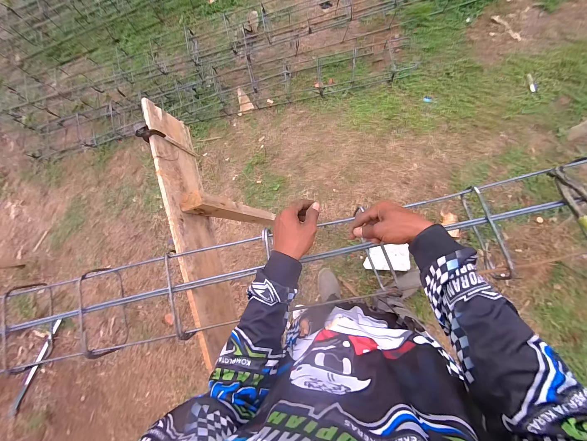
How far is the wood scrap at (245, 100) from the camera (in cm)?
143.7
